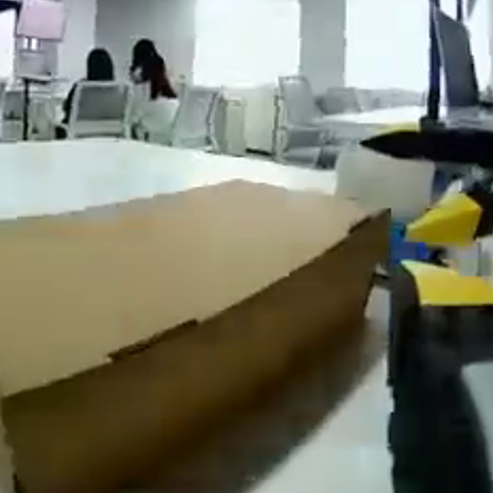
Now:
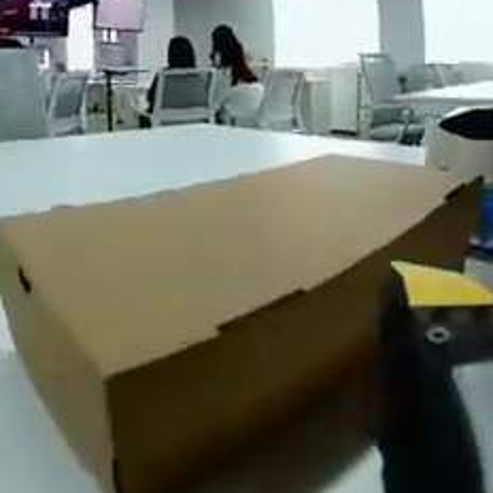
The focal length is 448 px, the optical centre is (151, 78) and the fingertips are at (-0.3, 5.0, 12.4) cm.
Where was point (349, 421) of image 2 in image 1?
[246, 445]
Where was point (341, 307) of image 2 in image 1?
[237, 337]
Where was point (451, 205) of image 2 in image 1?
[355, 237]
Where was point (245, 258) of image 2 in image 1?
[151, 282]
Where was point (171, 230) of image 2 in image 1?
[74, 257]
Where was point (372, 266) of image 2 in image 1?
[272, 297]
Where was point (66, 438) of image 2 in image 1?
out of view
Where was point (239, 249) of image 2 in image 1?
[145, 273]
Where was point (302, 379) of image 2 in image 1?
[197, 406]
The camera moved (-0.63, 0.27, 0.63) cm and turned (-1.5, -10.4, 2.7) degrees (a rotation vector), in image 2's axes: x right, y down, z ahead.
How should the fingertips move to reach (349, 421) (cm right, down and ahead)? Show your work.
Same point in image 1: (246, 445)
Lens distortion: too large to triangulate
Depth ≈ 15.5 cm
Right of the camera ≈ 9.8 cm
Down from the camera ≈ 16.9 cm
From the fingertips = (right, down, depth) - fingertips = (9.8, 16.9, 15.5) - (-0.3, 5.0, 12.4) = (10.1, 11.9, 3.1) cm
Between the fingers? no
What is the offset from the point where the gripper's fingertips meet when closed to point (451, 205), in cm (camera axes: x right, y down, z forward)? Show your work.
Same point in image 1: (355, 237)
Lens distortion: too large to triangulate
Depth ≈ 21.9 cm
Right of the camera ≈ 18.2 cm
Down from the camera ≈ 7.7 cm
From the fingertips = (right, down, depth) - fingertips = (18.2, 7.7, 21.9) - (-0.3, 5.0, 12.4) = (18.5, 2.7, 9.5) cm
Between the fingers? no
